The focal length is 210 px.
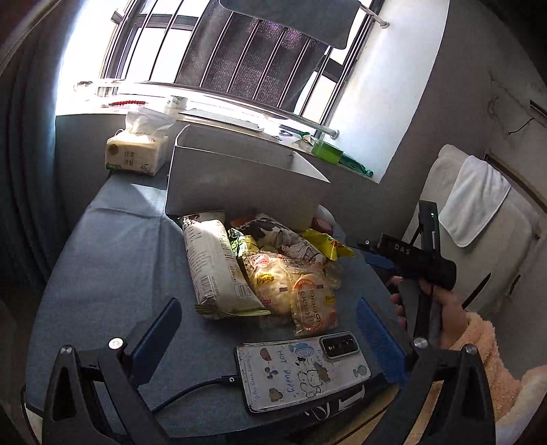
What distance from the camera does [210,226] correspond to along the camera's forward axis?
27.3cm

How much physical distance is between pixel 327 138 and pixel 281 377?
1.194m

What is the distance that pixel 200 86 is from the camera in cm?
71.5

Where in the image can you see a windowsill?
(239, 120)

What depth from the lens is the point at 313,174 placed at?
43.6cm

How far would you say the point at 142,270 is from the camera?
0.725ft

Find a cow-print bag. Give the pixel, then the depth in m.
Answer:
[284, 236], 0.308 m

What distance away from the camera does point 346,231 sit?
0.873m

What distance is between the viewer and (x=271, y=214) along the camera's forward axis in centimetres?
38.8

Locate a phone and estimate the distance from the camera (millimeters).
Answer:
[301, 370], 185 millimeters

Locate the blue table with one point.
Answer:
[113, 267]

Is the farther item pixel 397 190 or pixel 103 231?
pixel 397 190

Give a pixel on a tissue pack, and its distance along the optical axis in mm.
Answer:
(137,151), 354 mm

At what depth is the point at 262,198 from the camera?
1.177 ft

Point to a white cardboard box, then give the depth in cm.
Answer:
(239, 181), 32.7 cm

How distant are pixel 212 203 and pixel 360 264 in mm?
324

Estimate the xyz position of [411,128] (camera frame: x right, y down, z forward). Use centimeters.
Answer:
(56.8, -43.5, 61.3)

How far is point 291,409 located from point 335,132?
118.1cm

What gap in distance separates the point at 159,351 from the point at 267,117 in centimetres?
104.4

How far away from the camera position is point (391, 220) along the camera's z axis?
0.912 meters

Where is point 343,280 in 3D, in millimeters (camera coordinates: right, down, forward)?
(131, 77, 355)

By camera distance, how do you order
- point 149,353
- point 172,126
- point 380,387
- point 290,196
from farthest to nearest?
1. point 172,126
2. point 290,196
3. point 380,387
4. point 149,353

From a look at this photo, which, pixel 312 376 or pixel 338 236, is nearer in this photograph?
pixel 312 376
